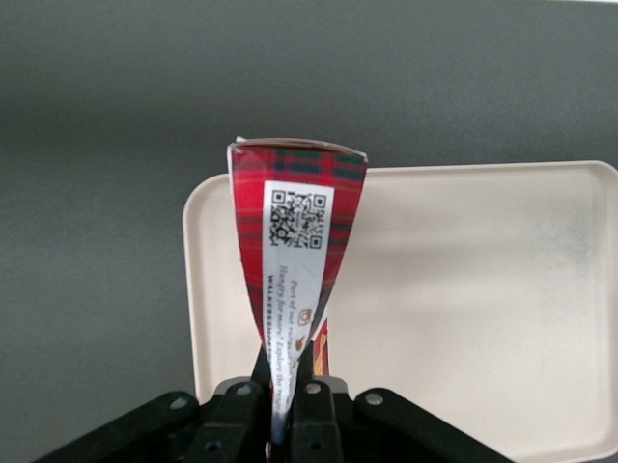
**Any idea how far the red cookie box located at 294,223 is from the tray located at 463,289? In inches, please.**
10.1 inches

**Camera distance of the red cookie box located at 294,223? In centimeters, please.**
10.7 centimeters

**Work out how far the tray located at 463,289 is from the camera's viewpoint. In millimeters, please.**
319 millimeters

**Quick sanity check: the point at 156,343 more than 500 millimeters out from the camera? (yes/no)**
No

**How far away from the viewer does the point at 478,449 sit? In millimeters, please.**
88 millimeters

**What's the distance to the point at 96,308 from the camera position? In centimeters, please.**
27.4 centimeters

